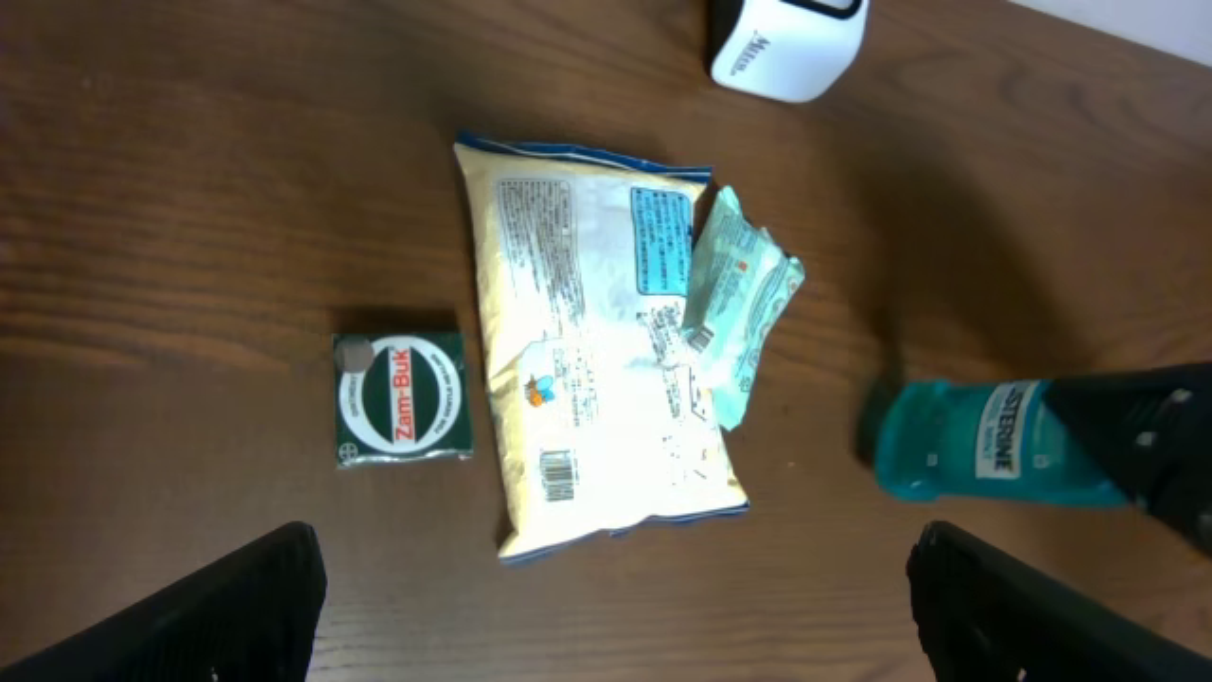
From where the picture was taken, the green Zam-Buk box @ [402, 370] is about 0.29 meters away.
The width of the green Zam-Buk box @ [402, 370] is 0.06 meters.
